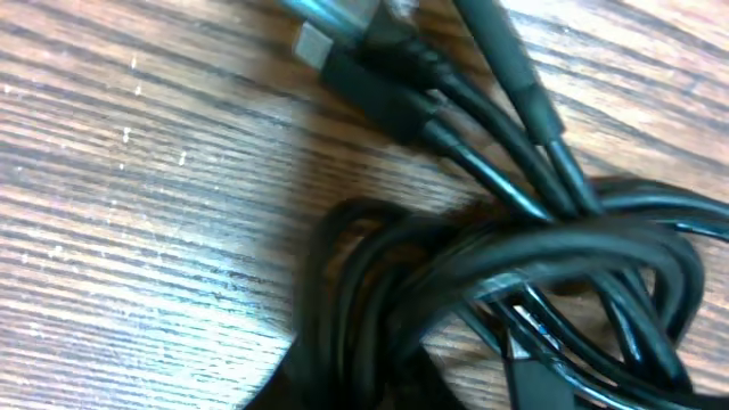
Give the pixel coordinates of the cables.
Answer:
(513, 262)

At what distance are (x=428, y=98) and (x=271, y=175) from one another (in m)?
0.04

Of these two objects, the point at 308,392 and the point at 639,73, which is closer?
the point at 308,392

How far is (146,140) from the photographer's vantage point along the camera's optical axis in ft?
0.27

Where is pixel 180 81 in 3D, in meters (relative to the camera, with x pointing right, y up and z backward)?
(-0.040, 0.027, -0.079)

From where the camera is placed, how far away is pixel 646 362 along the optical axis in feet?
0.28

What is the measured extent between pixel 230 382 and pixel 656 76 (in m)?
0.13

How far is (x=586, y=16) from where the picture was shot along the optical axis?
79 millimetres

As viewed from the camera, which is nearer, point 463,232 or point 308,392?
point 308,392

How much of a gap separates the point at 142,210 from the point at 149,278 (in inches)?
0.70

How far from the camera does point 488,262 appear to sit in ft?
0.24

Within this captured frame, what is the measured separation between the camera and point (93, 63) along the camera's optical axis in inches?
3.05

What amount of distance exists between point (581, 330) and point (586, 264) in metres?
0.03

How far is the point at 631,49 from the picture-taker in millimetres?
82

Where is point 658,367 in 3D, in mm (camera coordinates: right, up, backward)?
(66, -37, -83)

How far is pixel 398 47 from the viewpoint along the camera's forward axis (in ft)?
0.23

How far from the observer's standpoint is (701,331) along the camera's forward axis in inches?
4.04
